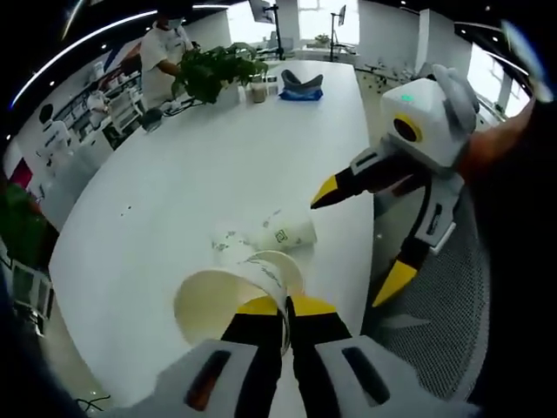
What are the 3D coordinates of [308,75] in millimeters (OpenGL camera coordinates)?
(160, 841, -935)

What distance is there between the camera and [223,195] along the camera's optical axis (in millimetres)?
382

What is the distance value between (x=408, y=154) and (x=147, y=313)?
1.511ft

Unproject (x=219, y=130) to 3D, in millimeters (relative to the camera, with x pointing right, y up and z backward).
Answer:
(-214, 264, -557)

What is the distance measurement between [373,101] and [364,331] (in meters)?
3.25

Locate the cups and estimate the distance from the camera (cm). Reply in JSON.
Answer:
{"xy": [261, 239], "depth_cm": 26.2}

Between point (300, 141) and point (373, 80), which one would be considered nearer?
point (300, 141)

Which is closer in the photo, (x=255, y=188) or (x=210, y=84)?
(x=255, y=188)

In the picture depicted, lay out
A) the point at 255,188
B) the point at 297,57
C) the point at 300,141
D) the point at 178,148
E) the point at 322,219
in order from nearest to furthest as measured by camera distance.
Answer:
1. the point at 322,219
2. the point at 255,188
3. the point at 300,141
4. the point at 178,148
5. the point at 297,57

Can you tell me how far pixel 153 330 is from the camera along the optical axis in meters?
0.21

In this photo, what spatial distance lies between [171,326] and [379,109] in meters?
3.10

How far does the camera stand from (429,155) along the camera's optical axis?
0.10 metres

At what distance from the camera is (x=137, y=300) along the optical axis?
0.810ft

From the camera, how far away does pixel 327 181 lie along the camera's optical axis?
216mm

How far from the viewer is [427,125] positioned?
0.281ft

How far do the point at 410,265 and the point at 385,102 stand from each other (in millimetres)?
129

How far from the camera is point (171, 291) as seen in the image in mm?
263

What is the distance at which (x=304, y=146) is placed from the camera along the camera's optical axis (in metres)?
0.46
